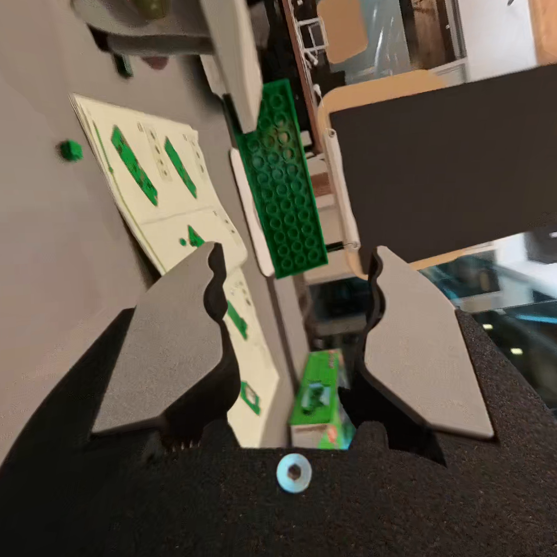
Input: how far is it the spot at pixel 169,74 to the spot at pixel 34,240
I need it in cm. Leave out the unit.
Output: 28
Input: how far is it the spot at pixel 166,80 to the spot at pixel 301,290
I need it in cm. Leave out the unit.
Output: 376
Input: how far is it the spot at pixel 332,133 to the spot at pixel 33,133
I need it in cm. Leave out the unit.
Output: 41
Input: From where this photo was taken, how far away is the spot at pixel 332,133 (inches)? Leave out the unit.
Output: 19
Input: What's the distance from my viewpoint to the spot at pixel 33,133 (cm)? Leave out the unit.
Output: 19
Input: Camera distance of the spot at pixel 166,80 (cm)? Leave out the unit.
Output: 34
